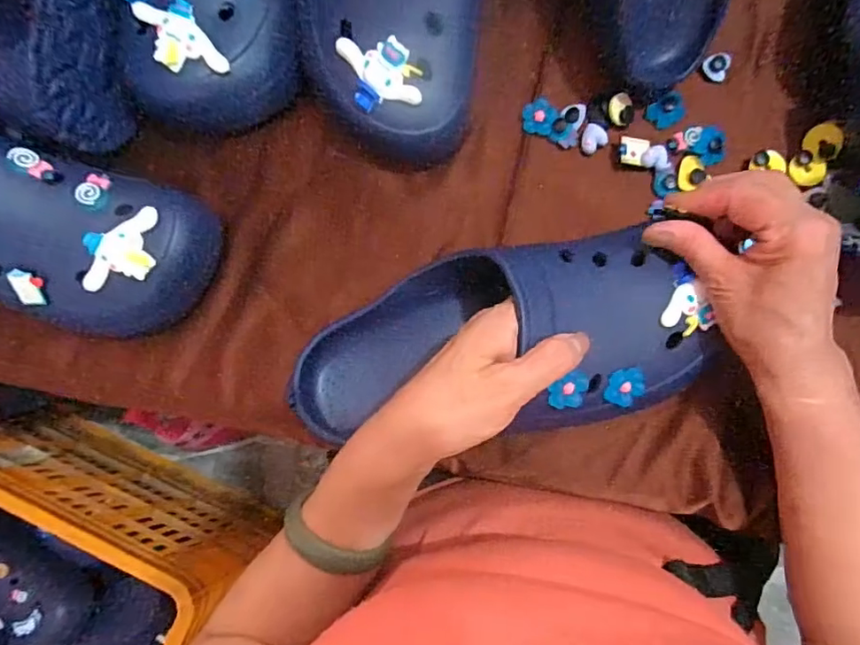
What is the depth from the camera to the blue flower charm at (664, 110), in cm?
38.4
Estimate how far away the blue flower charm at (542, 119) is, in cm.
38.8
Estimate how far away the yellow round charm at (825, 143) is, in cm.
37.3
